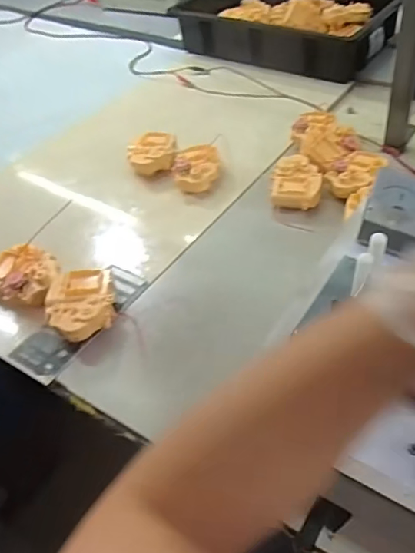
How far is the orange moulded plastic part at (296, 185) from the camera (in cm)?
69.9
